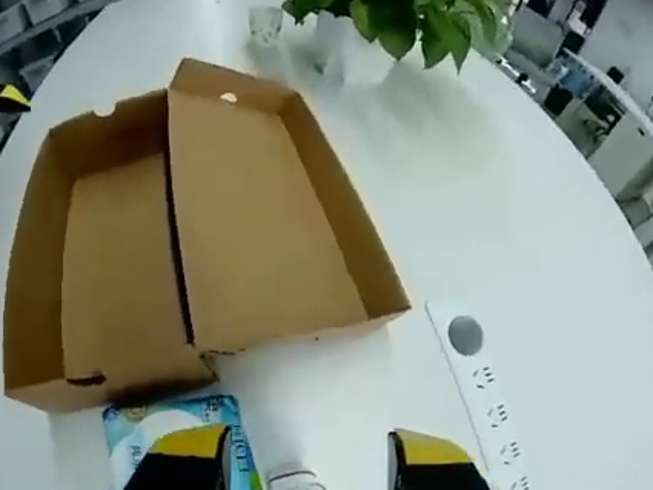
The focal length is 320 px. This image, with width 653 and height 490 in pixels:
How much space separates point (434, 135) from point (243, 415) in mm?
448

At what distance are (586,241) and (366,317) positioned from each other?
1.407 ft

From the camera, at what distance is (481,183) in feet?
1.377

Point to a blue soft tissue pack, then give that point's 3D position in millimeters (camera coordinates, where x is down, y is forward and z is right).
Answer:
(134, 438), at (116, 147, -118)

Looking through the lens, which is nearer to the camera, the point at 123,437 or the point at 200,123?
the point at 123,437

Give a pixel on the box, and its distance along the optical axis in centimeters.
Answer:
[103, 274], 26.3 centimeters

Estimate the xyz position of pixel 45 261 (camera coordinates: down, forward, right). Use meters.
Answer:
(0.007, 0.222, -0.265)

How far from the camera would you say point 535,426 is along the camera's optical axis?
24.5 cm

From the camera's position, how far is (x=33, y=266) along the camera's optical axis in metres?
0.198

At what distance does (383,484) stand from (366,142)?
39.4 cm

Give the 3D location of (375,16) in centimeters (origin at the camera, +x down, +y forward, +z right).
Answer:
(-29.8, 34.0, 6.7)

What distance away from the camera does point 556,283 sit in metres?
0.350

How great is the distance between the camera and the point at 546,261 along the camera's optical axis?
36.6 centimetres

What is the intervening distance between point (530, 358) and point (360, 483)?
0.223 metres

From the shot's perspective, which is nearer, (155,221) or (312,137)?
(155,221)

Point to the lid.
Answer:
(266,225)

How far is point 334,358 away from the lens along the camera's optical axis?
0.261 metres

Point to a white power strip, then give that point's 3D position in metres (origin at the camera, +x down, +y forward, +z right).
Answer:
(487, 395), at (0.140, 0.259, 0.158)

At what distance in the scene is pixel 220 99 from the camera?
337mm

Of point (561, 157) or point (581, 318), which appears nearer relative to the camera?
point (581, 318)

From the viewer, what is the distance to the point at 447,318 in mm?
298
